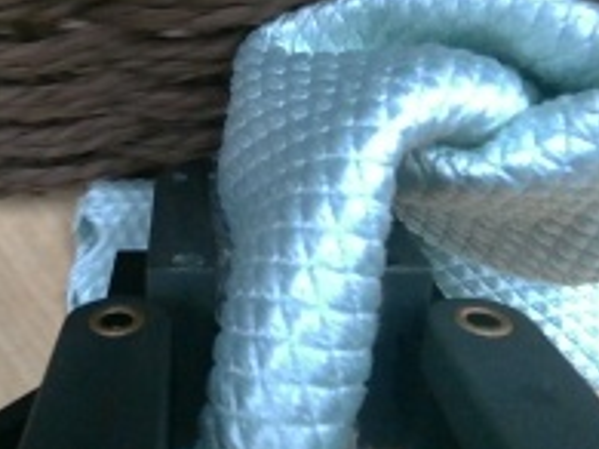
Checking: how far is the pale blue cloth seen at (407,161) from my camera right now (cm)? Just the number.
8.0
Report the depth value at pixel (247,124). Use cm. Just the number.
7.7
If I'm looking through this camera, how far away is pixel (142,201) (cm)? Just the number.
10.6
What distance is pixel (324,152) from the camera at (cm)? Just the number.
7.2
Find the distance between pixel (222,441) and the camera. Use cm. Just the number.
6.8
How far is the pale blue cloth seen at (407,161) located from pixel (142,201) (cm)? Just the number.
4.6
